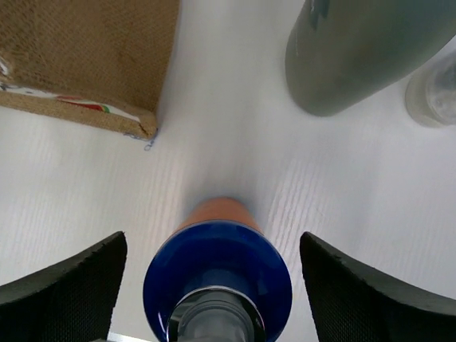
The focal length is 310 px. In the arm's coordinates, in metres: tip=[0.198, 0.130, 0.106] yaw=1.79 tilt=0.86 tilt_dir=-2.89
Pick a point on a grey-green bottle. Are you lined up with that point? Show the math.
Grey-green bottle: pixel (351, 47)
Spot straight below the gripper: (212, 236)
Error right in the image ≈ 0.061 m
Error up in the image ≈ 0.087 m
Image right, in the arm's axes = (cos(yaw), sin(yaw)) = (cos(1.79), sin(1.79)) = (-0.217, 0.976)
Image up, in the arm's axes = (-sin(yaw), cos(yaw)) = (-0.976, -0.217)
Move = error right × image right + error up × image up = 0.061 × (-0.217, 0.976) + 0.087 × (-0.976, -0.217) = (-0.098, 0.041) m
Target = tip + move = (0.198, 0.130) + (-0.098, 0.041) = (0.100, 0.171) m
Length of the move = √((-0.098)² + 0.041²) = 0.106 m
Lined up (within 0.02 m)? 0.106 ≥ 0.02, so no
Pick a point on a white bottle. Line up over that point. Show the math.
White bottle: pixel (440, 92)
Spot straight below the gripper: (212, 236)
Error right in the image ≈ 0.148 m
Error up in the image ≈ 0.089 m
Image right, in the arm's axes = (cos(yaw), sin(yaw)) = (cos(1.79), sin(1.79)) = (-0.217, 0.976)
Image up, in the arm's axes = (-sin(yaw), cos(yaw)) = (-0.976, -0.217)
Move = error right × image right + error up × image up = 0.148 × (-0.217, 0.976) + 0.089 × (-0.976, -0.217) = (-0.119, 0.125) m
Target = tip + move = (0.198, 0.130) + (-0.119, 0.125) = (0.079, 0.255) m
Length of the move = √((-0.119)² + 0.125²) = 0.173 m
Lined up already (within 0.02 m)? 0.173 ≥ 0.02, so no
